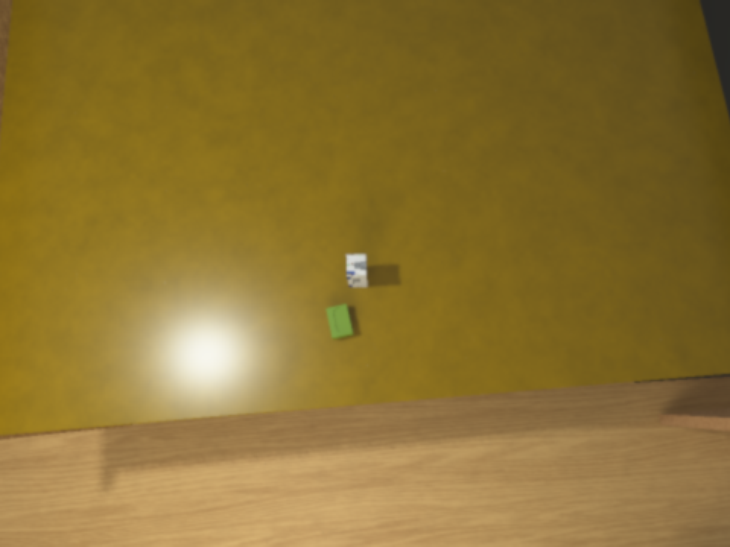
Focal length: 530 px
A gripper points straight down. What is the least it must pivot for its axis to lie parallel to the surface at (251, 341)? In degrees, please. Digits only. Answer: 90
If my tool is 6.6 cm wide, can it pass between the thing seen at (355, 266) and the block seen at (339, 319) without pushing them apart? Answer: no
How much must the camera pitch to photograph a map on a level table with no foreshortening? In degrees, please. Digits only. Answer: 13
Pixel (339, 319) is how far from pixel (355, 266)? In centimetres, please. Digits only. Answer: 13.9
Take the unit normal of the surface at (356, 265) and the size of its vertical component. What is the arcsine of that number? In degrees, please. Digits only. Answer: 90
